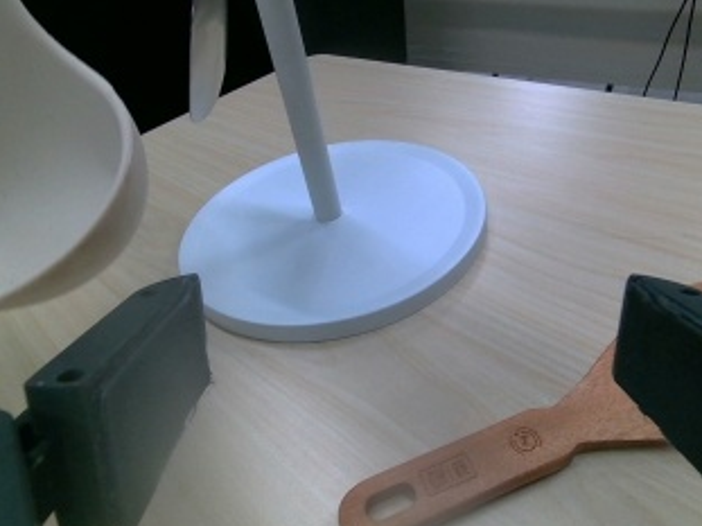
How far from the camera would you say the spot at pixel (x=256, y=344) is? approx. 26.6 cm
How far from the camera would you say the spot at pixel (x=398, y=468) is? approx. 18.8 cm
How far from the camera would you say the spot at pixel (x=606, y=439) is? approx. 18.2 cm
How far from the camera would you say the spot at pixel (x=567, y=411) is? approx. 19.3 cm
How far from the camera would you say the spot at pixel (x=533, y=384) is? approx. 21.4 cm
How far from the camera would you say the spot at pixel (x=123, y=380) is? approx. 6.7 cm
